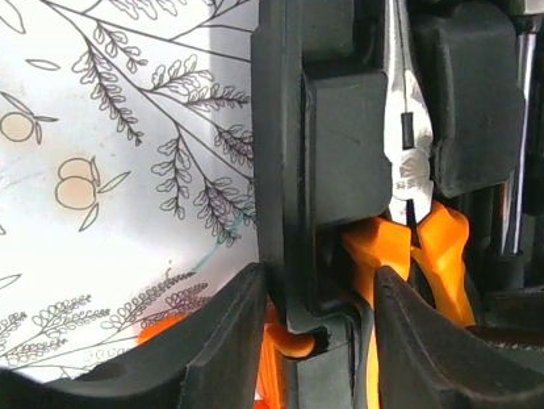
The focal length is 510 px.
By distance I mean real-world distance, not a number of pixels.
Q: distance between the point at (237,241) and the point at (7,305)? 6 cm
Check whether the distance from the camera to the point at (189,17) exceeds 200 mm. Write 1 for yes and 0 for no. 0
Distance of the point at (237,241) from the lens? 16 cm
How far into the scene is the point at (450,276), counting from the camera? 15 cm
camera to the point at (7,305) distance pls 14 cm
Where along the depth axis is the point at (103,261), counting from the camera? 14 cm
